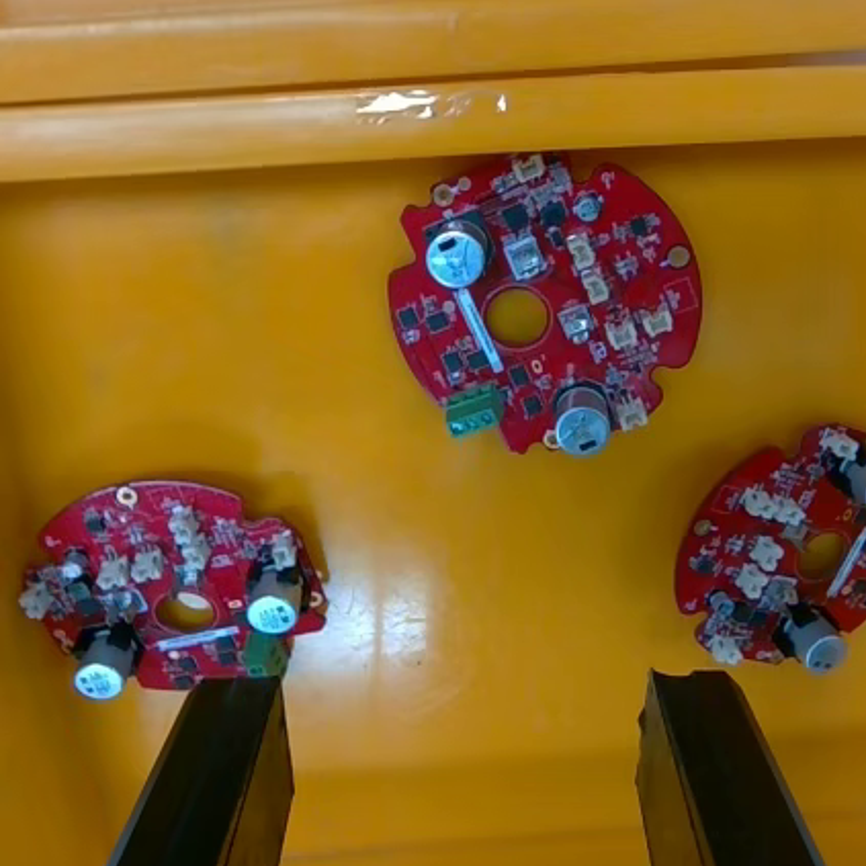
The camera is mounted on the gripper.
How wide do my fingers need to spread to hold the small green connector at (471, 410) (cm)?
1.7 cm
